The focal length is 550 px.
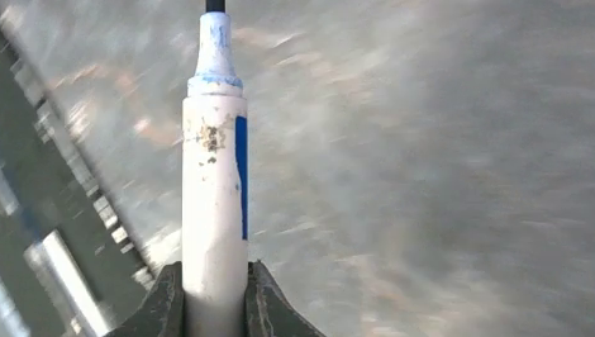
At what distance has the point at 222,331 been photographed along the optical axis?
0.370 feet

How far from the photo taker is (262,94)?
240 mm

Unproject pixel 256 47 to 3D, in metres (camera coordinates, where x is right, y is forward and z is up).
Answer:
(-0.018, 0.240, 0.052)

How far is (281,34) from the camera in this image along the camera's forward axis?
0.234 metres

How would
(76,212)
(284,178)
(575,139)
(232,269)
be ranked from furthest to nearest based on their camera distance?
(76,212) > (284,178) > (575,139) > (232,269)

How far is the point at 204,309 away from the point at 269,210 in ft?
0.430

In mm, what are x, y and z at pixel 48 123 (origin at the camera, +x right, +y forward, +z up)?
(-143, 301, 26)

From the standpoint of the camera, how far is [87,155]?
29.0 centimetres

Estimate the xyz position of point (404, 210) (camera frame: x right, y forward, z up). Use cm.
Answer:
(4.1, 21.8, -1.7)

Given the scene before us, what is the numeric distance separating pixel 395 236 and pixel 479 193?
0.114ft

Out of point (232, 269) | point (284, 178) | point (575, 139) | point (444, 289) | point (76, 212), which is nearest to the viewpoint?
point (232, 269)

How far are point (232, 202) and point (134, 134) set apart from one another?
17.0cm

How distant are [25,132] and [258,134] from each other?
0.159 metres

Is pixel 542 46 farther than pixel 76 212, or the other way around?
pixel 76 212

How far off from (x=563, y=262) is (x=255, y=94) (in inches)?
5.29

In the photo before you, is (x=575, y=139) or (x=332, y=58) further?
(x=332, y=58)

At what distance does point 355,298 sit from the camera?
23.0 cm

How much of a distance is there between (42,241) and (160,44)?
0.472ft

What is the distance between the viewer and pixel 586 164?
192mm

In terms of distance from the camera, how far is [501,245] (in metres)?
0.205

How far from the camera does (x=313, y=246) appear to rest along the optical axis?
0.775ft

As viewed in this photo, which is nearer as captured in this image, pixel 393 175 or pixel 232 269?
pixel 232 269

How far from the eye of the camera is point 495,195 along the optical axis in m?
0.204
